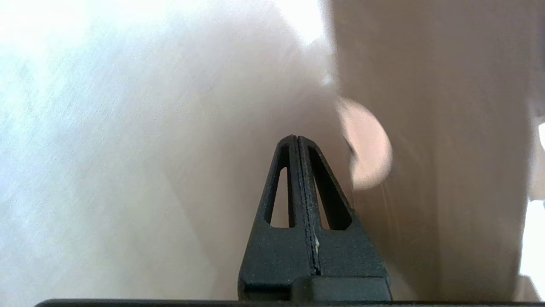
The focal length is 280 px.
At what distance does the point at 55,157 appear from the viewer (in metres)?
0.20

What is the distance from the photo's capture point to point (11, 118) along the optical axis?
0.19 m

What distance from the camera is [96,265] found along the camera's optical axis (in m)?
0.20

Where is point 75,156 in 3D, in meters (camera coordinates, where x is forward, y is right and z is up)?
(0.203, -0.147, 0.001)

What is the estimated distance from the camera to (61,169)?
0.652 feet

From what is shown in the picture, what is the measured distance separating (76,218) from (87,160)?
0.140ft

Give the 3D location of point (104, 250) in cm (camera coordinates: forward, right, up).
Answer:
(20.0, -12.4, -6.8)

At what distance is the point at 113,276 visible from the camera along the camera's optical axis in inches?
7.85

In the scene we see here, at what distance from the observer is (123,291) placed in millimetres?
201

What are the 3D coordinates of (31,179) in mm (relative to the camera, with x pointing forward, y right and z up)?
(190, -168, -16)

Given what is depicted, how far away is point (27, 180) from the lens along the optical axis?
0.19 m

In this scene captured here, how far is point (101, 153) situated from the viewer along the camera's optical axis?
0.679 ft

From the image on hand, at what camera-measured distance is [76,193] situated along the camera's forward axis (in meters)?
0.20
